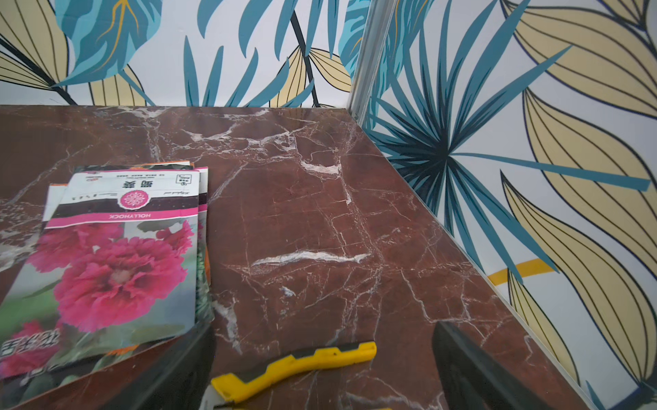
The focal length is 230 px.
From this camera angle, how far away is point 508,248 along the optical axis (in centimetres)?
29.9

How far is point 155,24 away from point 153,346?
433mm

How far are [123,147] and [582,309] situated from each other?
22.70 inches

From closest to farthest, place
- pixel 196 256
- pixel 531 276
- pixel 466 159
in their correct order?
pixel 196 256 → pixel 531 276 → pixel 466 159

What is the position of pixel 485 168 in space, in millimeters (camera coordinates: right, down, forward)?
(219, -42, 311)

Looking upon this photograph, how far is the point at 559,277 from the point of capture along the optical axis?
0.830 feet

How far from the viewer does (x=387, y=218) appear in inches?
12.32

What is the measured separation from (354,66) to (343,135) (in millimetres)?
182

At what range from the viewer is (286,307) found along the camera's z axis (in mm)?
212

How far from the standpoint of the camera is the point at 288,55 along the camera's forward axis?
0.461m

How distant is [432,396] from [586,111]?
0.905ft

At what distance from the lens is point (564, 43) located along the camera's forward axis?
222mm

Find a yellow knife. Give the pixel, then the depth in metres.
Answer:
(295,365), 0.169 metres

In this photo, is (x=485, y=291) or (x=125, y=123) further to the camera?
(x=125, y=123)

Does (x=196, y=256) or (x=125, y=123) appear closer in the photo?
(x=196, y=256)

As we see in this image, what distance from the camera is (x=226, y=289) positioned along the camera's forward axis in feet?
0.704

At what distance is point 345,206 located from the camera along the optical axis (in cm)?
31.5

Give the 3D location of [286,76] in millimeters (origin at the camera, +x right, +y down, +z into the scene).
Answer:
(-75, -245, 483)
